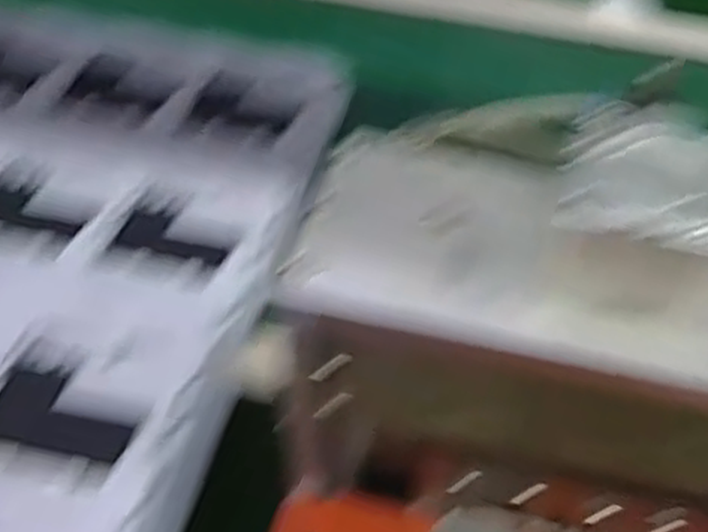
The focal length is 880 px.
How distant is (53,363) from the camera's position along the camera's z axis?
50.3 cm

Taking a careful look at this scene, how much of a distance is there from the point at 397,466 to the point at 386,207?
0.412 ft

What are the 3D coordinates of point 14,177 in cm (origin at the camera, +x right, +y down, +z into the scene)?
(-23.0, -6.2, 63.7)

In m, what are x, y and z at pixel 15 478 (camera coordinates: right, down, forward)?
(-0.159, 0.101, 0.450)

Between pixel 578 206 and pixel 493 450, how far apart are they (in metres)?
0.128

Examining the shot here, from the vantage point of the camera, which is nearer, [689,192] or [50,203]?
[689,192]

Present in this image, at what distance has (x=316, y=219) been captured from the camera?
30.5cm

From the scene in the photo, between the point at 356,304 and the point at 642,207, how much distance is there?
0.327ft

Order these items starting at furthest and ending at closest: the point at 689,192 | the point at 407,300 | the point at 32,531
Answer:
1. the point at 32,531
2. the point at 407,300
3. the point at 689,192

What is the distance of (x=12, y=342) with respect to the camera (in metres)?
0.504

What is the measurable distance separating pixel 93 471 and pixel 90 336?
0.091m

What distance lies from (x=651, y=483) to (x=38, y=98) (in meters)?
0.547

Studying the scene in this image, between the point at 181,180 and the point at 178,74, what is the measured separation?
139mm

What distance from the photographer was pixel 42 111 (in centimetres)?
69.5

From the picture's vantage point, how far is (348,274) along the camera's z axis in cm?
29.7

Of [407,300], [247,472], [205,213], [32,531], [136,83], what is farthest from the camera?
[136,83]

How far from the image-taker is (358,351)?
1.015 ft

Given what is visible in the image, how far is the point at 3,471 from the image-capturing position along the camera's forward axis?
0.454 m

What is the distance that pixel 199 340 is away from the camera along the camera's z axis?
49.5 cm

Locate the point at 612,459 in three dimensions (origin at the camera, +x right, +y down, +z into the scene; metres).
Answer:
(0.098, 0.073, 0.327)

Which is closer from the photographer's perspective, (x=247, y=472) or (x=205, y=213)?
(x=247, y=472)

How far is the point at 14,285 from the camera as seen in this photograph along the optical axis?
0.555 metres

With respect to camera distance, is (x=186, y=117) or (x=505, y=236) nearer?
(x=505, y=236)
